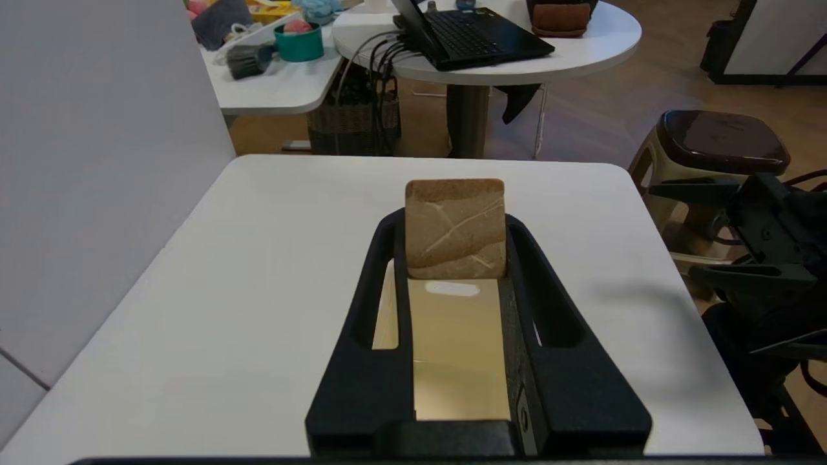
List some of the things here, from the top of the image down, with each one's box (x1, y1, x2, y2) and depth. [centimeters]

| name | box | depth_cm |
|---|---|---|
| black laptop | [393, 0, 554, 71] | 87.4 |
| white round table | [333, 0, 642, 158] | 93.4 |
| green bowl | [274, 23, 324, 62] | 94.9 |
| black paint brush | [227, 45, 277, 80] | 87.2 |
| wicker basket | [308, 91, 401, 156] | 130.9 |
| brown plastic stool | [629, 110, 790, 236] | 107.1 |

